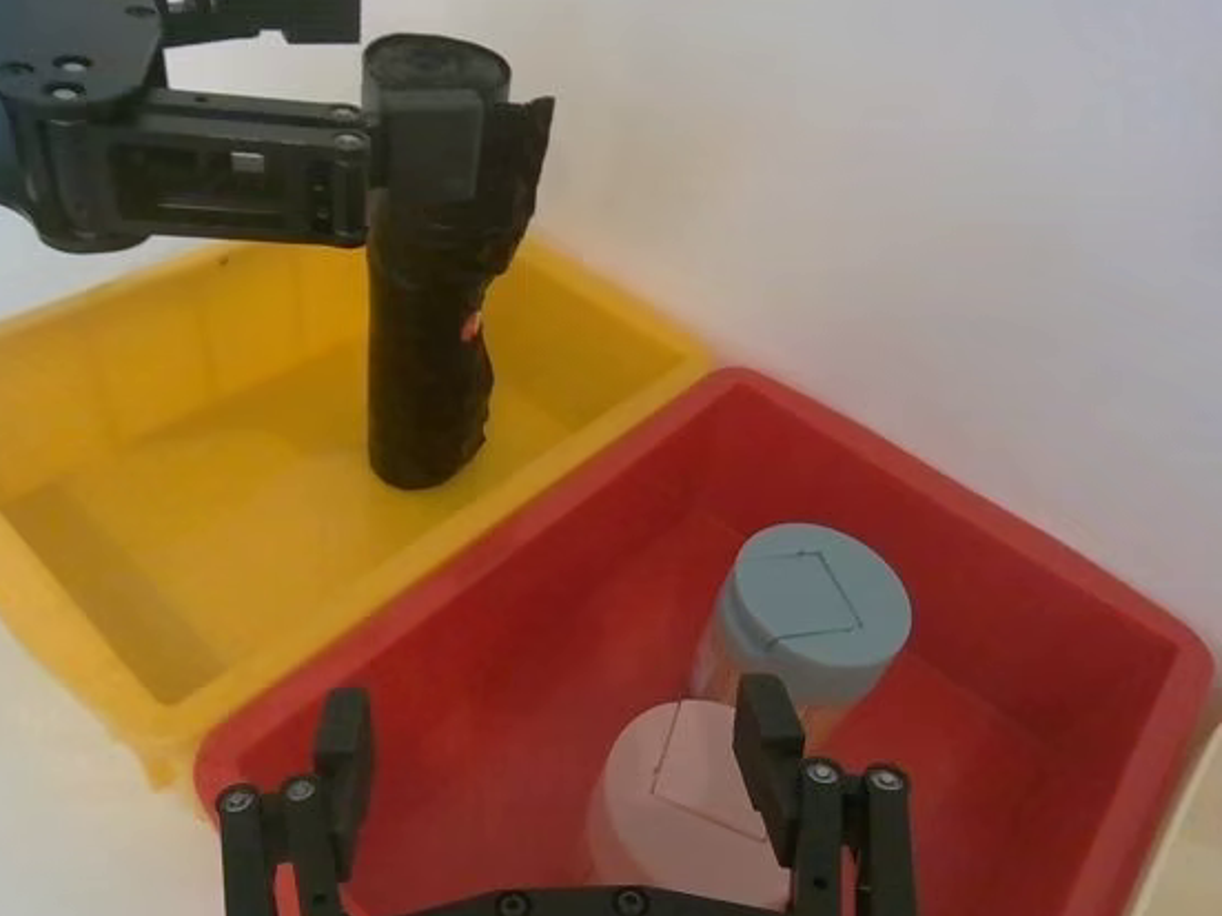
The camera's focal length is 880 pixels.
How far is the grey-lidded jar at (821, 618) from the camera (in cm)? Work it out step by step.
Actual size ~ 4.7 cm
Endpoints: (734, 564), (892, 662)
Size in the image = sqrt((892 - 734)**2 + (662 - 564)**2) = 186 px
Depth = focal length * actual size / size in the image = 880 * 4.7 / 186 = 22.2 cm
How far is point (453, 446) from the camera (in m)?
0.342
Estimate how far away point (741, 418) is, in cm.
33.0
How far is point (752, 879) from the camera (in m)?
0.185
